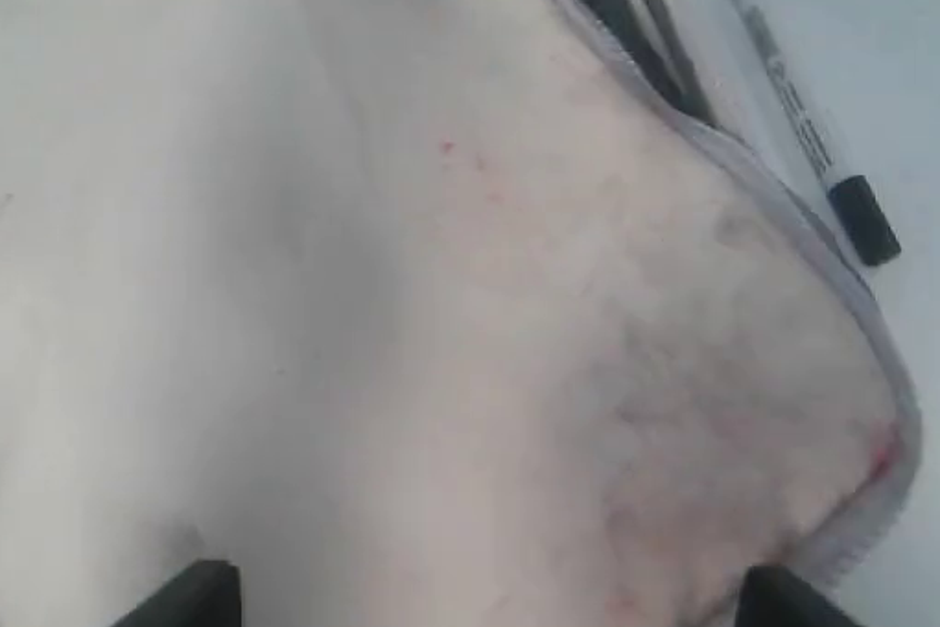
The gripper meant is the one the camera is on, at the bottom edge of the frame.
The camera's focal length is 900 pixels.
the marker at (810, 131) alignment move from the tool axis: Right 11.8 cm, up 3.9 cm.
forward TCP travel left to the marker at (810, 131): 24.5 cm.
